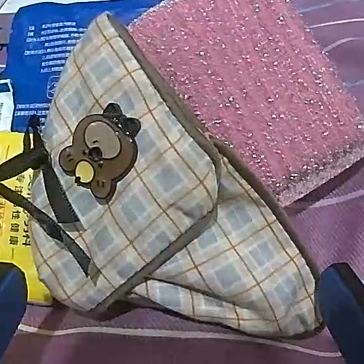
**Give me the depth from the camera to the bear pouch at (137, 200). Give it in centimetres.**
11.8

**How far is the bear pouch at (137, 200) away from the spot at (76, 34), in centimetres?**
10.3

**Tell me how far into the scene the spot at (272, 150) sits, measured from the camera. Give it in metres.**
0.154

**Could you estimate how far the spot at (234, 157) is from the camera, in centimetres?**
12.4

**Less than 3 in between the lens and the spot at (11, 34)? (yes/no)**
No

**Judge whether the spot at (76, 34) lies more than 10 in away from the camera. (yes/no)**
No

